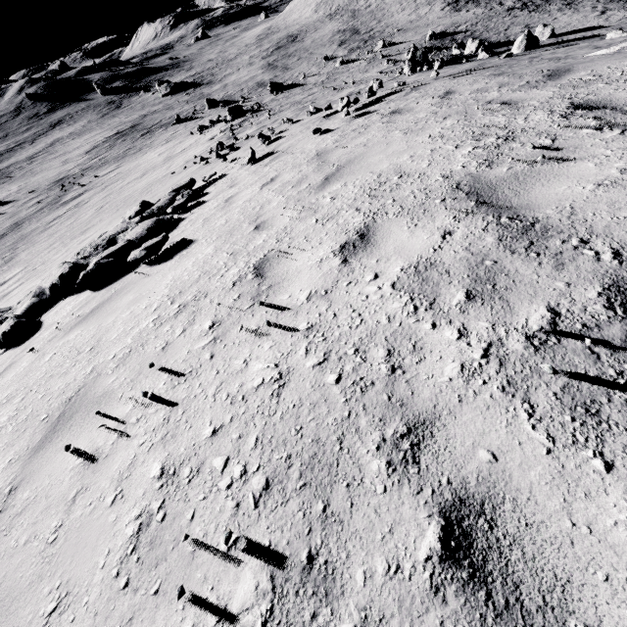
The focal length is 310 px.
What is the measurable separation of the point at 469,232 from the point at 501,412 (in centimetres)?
154

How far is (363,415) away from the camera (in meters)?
1.57

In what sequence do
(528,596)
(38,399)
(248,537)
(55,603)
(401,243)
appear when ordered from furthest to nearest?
(38,399), (401,243), (55,603), (248,537), (528,596)

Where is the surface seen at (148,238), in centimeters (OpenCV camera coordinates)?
(-379, -172, 720)

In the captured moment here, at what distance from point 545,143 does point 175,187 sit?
9707 mm

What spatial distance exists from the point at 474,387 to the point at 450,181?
2.46 meters

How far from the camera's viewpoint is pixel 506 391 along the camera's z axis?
1.42 m

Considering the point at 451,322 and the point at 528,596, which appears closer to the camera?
the point at 528,596

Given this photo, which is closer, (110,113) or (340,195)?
(340,195)

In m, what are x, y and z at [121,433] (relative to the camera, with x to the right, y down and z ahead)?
(-1.33, 0.83, 2.17)

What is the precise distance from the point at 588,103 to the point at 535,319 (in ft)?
12.4

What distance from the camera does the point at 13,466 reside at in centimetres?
244

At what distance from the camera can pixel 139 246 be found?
7348mm

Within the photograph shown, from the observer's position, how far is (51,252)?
1638cm

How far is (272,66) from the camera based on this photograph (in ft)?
193

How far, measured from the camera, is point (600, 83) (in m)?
4.07

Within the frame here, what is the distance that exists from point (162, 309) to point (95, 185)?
31.7 m

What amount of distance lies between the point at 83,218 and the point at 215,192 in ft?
55.6

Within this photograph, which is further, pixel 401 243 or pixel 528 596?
pixel 401 243

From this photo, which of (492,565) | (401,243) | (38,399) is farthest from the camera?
(38,399)

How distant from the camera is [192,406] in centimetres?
208

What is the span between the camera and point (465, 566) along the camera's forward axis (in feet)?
3.40

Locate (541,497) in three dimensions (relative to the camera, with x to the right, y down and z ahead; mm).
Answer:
(801, 646, 1103)
